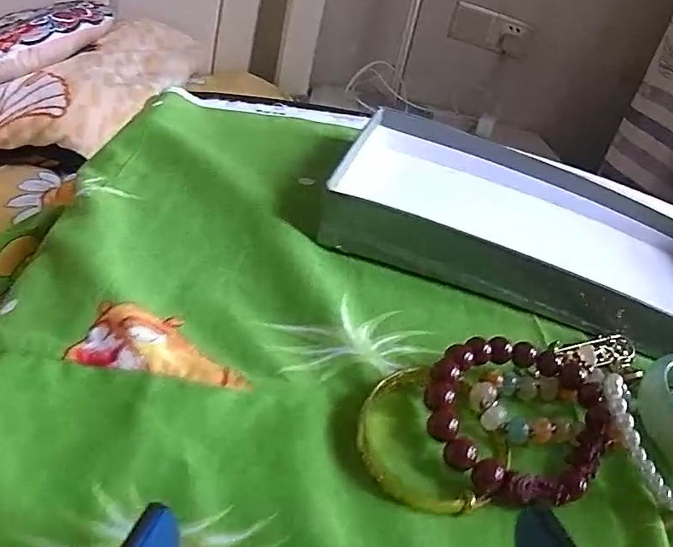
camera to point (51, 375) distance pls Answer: 17.3 centimeters, roughly.
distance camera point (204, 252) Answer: 25.5 centimeters from the camera.
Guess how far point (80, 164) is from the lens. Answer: I'd estimate 66.1 centimeters.
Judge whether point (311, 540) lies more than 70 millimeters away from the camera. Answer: Yes
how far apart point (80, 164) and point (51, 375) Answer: The distance is about 58.0 centimeters.
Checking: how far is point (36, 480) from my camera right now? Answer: I'd estimate 13.9 centimeters.
